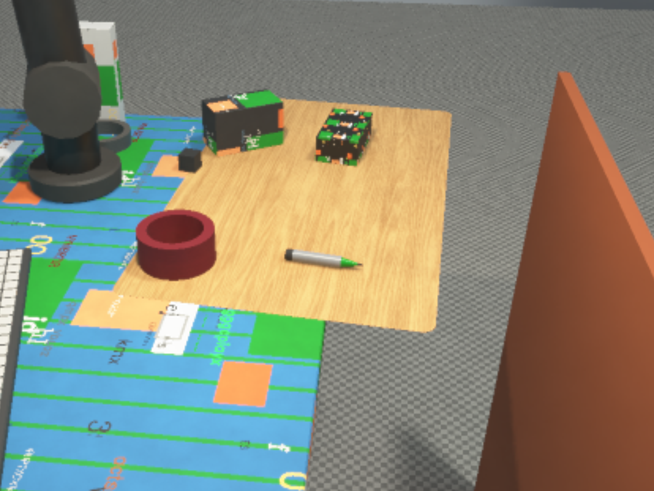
Question: Where along the depth axis is the marker at (x=319, y=259), counting from the camera, in centimetres?
Answer: About 108.7 cm.

Question: Please tell me the depth of the box at (x=343, y=136) as seen from the camera. (Unit: centimetres)
Answer: About 134.1 cm.

Question: I'm trying to tell which is farther from the camera, the spot at (x=154, y=395) or the spot at (x=324, y=253).
Answer: The spot at (x=324, y=253).

Question: More than 230 cm between the camera and the spot at (x=117, y=134)? Write 1 for yes and 0 for no.
Answer: 0

